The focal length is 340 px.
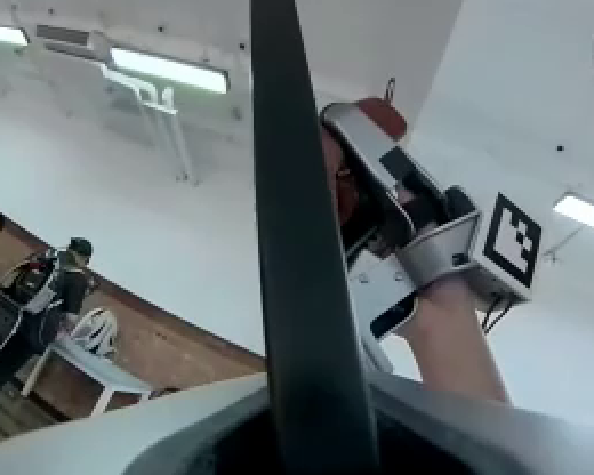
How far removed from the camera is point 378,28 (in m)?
2.32

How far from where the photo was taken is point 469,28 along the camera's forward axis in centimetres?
206.8

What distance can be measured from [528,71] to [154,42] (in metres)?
3.59

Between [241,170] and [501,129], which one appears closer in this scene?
[501,129]

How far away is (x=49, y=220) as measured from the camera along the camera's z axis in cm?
384.4

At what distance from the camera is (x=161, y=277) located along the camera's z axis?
3664 mm

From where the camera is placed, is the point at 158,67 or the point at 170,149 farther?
the point at 170,149

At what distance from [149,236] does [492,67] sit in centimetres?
380.0

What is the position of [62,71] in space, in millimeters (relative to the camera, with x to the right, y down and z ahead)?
(-3113, -2108, 3804)

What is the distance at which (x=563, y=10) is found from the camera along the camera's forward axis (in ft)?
5.39

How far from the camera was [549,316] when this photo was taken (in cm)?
340.1

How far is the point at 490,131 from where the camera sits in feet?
8.86

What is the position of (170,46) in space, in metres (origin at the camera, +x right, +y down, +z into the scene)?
(-1.347, -1.963, 3.204)

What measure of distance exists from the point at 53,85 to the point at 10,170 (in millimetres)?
1342

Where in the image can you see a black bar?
(286, 238)

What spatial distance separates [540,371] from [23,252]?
609.1 cm

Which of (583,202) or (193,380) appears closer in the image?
(583,202)

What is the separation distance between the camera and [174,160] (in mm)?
3836
